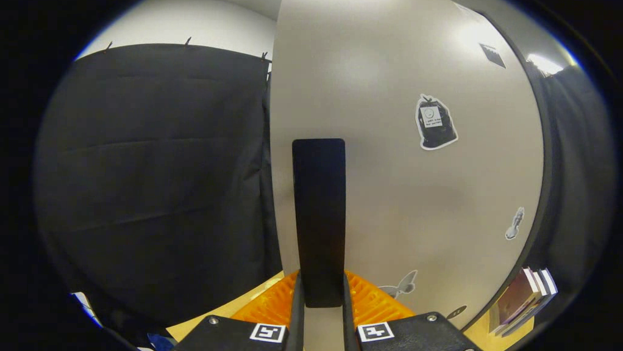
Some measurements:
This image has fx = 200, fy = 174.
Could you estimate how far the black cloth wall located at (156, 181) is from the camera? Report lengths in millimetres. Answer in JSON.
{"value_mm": 644}

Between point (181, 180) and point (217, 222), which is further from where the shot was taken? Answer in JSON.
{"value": "point (217, 222)"}

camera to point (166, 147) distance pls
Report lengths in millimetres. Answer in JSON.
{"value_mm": 685}

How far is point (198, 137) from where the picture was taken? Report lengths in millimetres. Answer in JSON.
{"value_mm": 807}

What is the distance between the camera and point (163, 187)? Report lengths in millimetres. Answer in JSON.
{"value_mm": 671}

